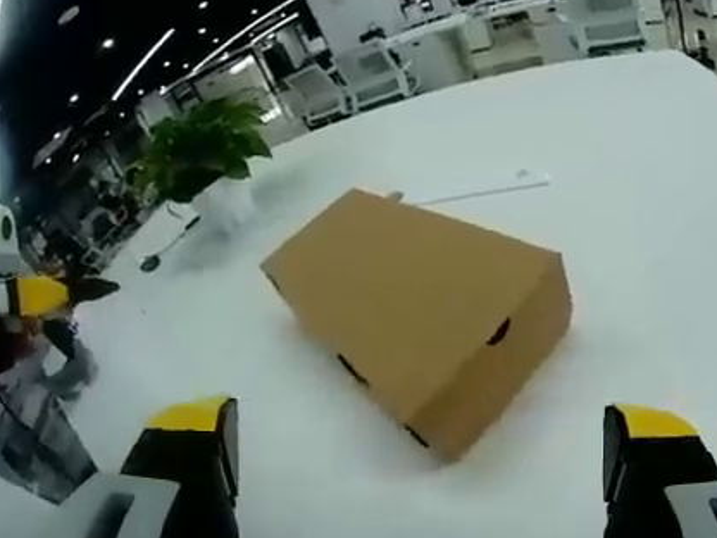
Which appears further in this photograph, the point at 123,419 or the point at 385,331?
the point at 123,419

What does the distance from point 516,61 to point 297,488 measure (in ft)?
14.704

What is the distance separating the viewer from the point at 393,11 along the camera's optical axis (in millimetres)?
4600

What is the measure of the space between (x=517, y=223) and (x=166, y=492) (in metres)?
0.427

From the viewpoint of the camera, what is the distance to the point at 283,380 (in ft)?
1.310

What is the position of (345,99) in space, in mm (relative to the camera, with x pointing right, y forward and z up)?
(-151, 3058, 1539)

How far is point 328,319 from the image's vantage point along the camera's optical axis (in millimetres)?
292

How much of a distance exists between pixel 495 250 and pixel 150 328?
0.723 m

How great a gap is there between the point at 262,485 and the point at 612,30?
2603 mm

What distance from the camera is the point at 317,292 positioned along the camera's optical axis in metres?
0.326

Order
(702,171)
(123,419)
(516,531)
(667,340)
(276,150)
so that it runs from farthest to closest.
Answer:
(276,150) → (123,419) → (702,171) → (667,340) → (516,531)

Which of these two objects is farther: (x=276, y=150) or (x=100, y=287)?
(x=276, y=150)

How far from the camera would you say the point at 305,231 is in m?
0.427

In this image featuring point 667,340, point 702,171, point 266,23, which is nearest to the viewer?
point 667,340

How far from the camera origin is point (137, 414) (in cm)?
48.7

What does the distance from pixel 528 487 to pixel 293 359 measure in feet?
0.958

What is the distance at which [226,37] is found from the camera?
5.216 metres

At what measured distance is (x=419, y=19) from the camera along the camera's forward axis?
4.697 m

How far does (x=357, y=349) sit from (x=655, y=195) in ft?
1.239

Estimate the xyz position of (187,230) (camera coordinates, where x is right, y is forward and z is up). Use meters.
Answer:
(-0.561, 1.083, 0.116)

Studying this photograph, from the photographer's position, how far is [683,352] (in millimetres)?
195

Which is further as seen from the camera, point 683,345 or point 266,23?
point 266,23

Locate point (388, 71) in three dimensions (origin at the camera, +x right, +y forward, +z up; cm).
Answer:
(20.9, 265.1, 161.0)
